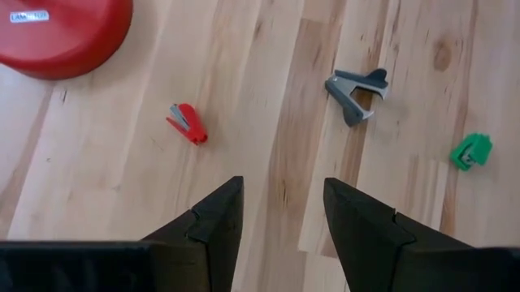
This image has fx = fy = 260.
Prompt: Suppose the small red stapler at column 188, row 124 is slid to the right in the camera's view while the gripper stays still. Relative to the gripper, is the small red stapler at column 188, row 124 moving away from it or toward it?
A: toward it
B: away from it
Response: A

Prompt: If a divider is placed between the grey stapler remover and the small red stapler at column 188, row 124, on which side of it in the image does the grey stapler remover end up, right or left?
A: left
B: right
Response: B

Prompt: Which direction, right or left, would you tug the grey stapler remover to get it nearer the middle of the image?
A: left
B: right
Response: A

